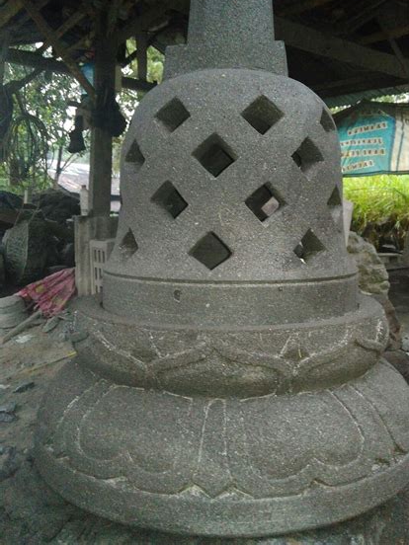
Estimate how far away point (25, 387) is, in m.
3.43
